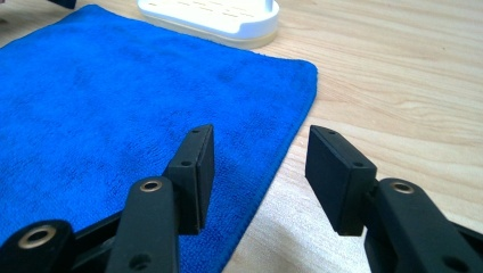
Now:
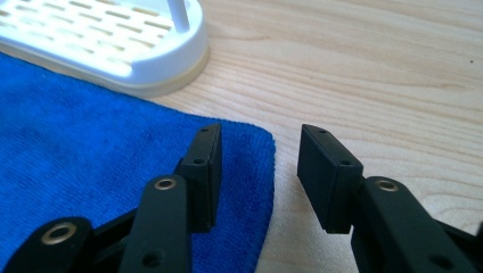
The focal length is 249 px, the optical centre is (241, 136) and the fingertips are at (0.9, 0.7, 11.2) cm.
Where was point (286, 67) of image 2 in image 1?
[324, 43]
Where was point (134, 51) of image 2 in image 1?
[243, 18]
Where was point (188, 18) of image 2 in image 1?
[271, 7]
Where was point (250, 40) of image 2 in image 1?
[301, 29]
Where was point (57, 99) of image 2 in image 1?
[187, 44]
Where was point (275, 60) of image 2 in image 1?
[317, 39]
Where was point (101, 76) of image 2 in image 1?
[215, 34]
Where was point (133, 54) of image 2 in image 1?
[242, 19]
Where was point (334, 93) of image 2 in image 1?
[354, 56]
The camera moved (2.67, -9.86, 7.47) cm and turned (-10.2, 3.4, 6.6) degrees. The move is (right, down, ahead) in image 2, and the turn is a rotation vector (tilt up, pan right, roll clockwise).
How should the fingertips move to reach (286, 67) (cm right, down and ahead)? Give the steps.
Same point in image 1: (324, 43)
Lens distortion: small
Corrected for the turn = (324, 43) rotated by (10.2, -3.4, -6.6) degrees = (300, -19)
Disparity in y = -19 − 67 = -86 px
Pixels from centre = -19 − 136 = -155 px
Depth = (focal length × move down − pixels from centre × move ahead) ÷ disparity = (249 × (-9.86) − (-155) × 7.47) ÷ (-86) = (-2455.14 − (-1157.85)) ÷ (-86) = -1297.29 ÷ (-86) = 15.1 cm
Right of the camera = (x − centre x) × depth ÷ focal length = (286 − 241) × 15.1 ÷ 249 = 2.7 cm
Down from the camera = (y − centre y) × depth ÷ focal length = (67 − 136) × 15.1 ÷ 249 = -4.2 cm
Offset = (right, down, depth) − fingertips = (2.7, -4.2, 15.1) − (0.9, 0.7, 11.2) = (1.8, -4.9, 3.9) cm
Between the fingers? no
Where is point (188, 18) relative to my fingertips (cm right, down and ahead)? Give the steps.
Same point in image 1: (271, 7)
Lens distortion: small
Corrected for the turn = (271, 7) rotated by (10.2, -3.4, -6.6) degrees = (239, -57)
Disparity in y = -57 − 18 = -75 px
Pixels from centre = -57 − 136 = -193 px
Depth = (focal length × move down − pixels from centre × move ahead) ÷ disparity = (249 × (-9.86) − (-193) × 7.47) ÷ (-75) = (-2455.14 − (-1441.71)) ÷ (-75) = -1013.43 ÷ (-75) = 13.5 cm
Right of the camera = (x − centre x) × depth ÷ focal length = (188 − 241) × 13.5 ÷ 249 = -2.9 cm
Down from the camera = (y − centre y) × depth ÷ focal length = (18 − 136) × 13.5 ÷ 249 = -6.4 cm
Offset = (right, down, depth) − fingertips = (-2.9, -6.4, 13.5) − (0.9, 0.7, 11.2) = (-3.8, -7.1, 2.3) cm
Between the fingers? no
